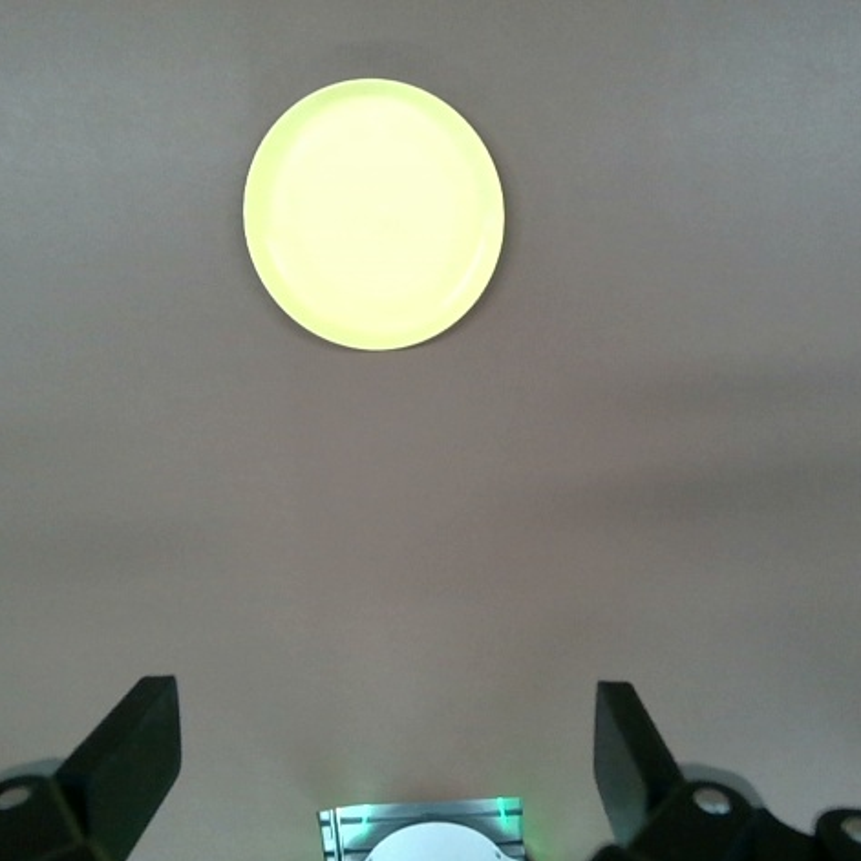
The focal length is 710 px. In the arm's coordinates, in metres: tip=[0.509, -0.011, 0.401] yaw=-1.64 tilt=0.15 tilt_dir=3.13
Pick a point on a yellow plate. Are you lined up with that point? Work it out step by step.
Yellow plate: at (373, 214)
Where the gripper would land: (417, 380)
Error right in the picture ≈ -0.029 m
Error up in the picture ≈ 0.124 m
Picture right, in the arm's axes = (cos(yaw), sin(yaw)) = (cos(-1.64), sin(-1.64)) = (-0.069, -0.998)
Picture up, in the arm's axes = (-sin(yaw), cos(yaw)) = (0.998, -0.069)
Move = error right × picture right + error up × picture up = -0.029 × (-0.069, -0.998) + 0.124 × (0.998, -0.069) = (0.126, 0.020) m
Target = tip + move = (0.509, -0.011) + (0.126, 0.020) = (0.635, 0.009) m
Length of the move = √(0.126² + 0.020²) = 0.128 m
Lined up (within 0.02 m)? 0.128 ≥ 0.02, so no
